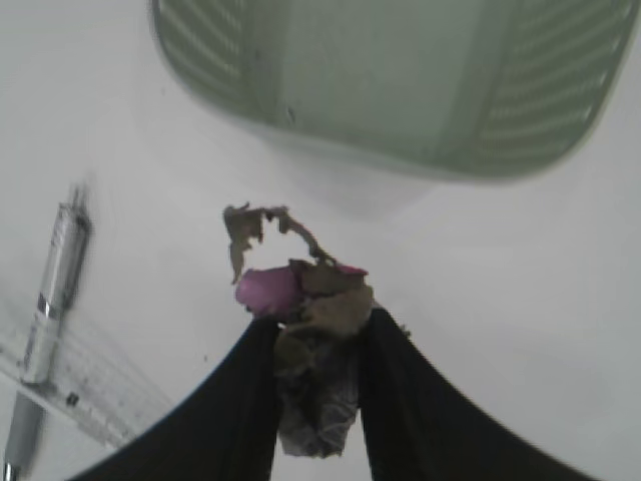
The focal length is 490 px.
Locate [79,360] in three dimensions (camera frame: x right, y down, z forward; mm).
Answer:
(-121, 70, 248)

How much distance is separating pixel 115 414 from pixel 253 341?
18.8 centimetres

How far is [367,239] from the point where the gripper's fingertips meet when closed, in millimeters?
132

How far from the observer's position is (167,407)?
0.252 meters

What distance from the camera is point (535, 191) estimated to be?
24.8 cm

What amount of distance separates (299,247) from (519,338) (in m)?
0.120

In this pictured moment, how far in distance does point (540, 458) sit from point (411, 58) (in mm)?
213

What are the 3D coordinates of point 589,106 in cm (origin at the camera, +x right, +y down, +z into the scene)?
(8.6, -3.7, 16.0)

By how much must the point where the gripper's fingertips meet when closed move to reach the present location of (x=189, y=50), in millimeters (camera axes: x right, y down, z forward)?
(-48, -89, 62)

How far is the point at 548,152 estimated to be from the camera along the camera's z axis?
0.166 m

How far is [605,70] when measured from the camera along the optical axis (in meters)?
0.160

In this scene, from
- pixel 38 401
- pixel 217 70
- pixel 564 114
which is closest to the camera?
pixel 564 114

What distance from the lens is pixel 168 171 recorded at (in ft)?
0.824

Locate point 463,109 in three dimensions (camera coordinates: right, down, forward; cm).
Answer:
(7.0, -5.5, 24.4)

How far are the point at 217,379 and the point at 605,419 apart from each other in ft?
0.783

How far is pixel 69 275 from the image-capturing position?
24.7cm

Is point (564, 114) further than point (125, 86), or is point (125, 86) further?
point (125, 86)

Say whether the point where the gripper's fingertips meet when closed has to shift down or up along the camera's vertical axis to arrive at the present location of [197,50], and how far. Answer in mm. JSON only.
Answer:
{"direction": "up", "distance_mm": 92}

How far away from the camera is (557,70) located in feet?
0.622

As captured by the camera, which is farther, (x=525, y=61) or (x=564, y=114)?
(x=525, y=61)

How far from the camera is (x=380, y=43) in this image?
9.62 inches

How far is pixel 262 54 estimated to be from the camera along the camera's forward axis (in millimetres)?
245

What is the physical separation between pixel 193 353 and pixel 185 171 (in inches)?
3.65

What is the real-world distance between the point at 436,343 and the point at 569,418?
76mm

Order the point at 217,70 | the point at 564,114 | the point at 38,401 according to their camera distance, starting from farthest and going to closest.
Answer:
the point at 38,401 → the point at 217,70 → the point at 564,114

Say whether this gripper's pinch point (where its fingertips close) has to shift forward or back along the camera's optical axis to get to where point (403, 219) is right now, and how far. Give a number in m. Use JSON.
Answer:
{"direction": "forward", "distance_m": 0.129}

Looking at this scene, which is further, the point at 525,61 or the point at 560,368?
the point at 560,368
